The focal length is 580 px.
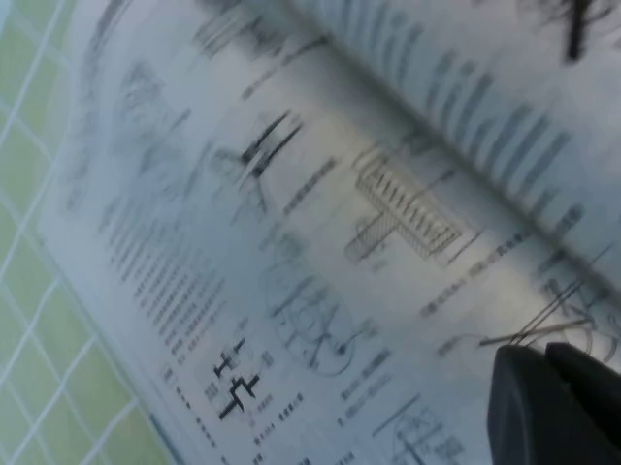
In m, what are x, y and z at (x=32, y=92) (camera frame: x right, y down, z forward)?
(-0.153, -0.083, 0.330)

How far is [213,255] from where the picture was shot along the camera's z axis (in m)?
0.237

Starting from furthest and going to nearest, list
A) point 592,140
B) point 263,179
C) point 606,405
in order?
point 263,179 → point 592,140 → point 606,405

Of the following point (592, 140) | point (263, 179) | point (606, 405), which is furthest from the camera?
point (263, 179)

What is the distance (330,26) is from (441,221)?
0.262 feet

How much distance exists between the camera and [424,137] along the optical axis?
189 mm

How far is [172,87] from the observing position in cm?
24.6

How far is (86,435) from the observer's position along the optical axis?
0.323 meters

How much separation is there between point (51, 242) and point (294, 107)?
18.9 centimetres

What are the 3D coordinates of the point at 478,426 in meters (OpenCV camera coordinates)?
(0.050, 0.055, 0.173)

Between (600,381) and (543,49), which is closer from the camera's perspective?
(600,381)

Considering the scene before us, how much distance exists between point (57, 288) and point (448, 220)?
0.783 ft

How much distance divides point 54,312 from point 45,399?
5.5cm

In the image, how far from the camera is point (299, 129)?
0.672ft

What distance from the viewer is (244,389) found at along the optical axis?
0.234 metres

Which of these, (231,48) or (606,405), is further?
(231,48)

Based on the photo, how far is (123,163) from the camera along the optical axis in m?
0.273

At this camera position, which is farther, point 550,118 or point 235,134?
point 235,134

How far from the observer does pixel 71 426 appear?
331 mm

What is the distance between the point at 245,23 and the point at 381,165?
0.082 metres

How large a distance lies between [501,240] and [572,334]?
0.032 meters

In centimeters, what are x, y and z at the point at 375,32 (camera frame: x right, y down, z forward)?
(2.2, -6.7, 18.9)

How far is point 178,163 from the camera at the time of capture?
0.245 meters
